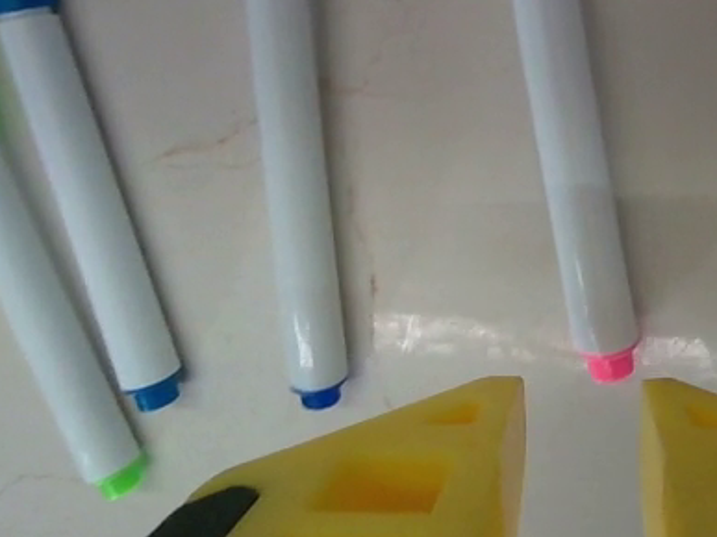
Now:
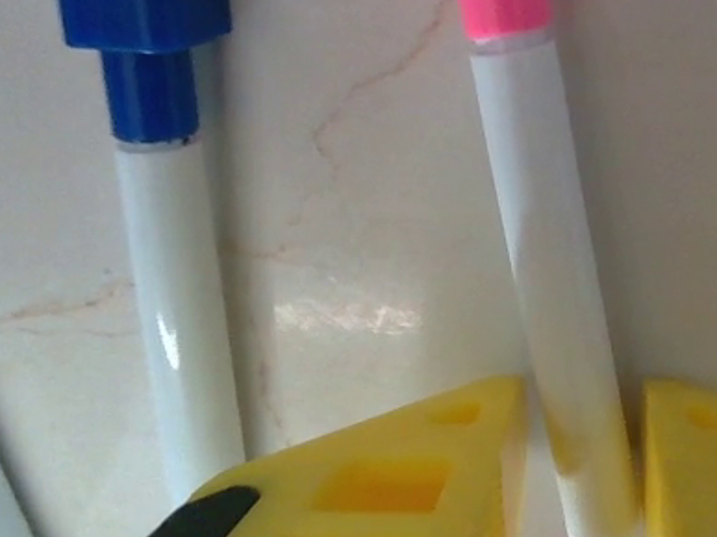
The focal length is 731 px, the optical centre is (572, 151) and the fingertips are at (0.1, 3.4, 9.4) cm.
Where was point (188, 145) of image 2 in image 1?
out of view
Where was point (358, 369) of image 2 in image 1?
[424, 189]
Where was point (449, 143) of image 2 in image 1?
out of view
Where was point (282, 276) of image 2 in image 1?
[366, 108]
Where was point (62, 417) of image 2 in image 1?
[198, 240]
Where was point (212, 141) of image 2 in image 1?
out of view
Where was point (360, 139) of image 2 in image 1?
out of view
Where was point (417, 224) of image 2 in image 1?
[467, 57]
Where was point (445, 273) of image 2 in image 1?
[489, 99]
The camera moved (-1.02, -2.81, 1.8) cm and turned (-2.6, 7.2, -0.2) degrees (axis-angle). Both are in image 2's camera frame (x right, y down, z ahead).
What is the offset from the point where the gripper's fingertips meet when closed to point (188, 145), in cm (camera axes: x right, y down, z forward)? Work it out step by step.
Match in image 1: out of view, so can't triangulate
Depth by eye ≈ 8.3 cm
Right of the camera = (x - centre x) × depth / focal length = (188 - 572) × 8.3 / 731 = -4.4 cm
Down from the camera = (y - centre y) × depth / focal length = (145 - 151) × 8.3 / 731 = -0.1 cm
From the fingertips = (right, down, depth) - fingertips = (-4.4, -0.1, 8.3) - (0.1, 3.4, 9.4) = (-4.5, -3.5, -1.1) cm
Between the fingers? no
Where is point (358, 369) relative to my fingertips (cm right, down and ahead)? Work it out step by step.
Match in image 1: (424, 189)
Lens distortion: small
Without the rotation = (424, 189) rotated by (2.6, -7.2, 0.2) degrees = (326, 156)
Disparity in y = 156 - 369 = -213 px
Pixels from centre = 156 - 151 = 5 px
Depth = (focal length × move down - pixels from centre × move ahead) / disparity = (731 × (-2.81) - 5 × 1.8) / (-213) = (-2054.11 - 9) / (-213) = -2063.11 / (-213) = 9.7 cm
Right of the camera = (x - centre x) × depth / focal length = (358 - 572) × 9.7 / 731 = -2.8 cm
Down from the camera = (y - centre y) × depth / focal length = (369 - 151) × 9.7 / 731 = 2.9 cm
From the fingertips = (right, down, depth) - fingertips = (-2.8, 2.9, 9.7) - (0.1, 3.4, 9.4) = (-2.9, -0.5, 0.3) cm
Between the fingers? maybe
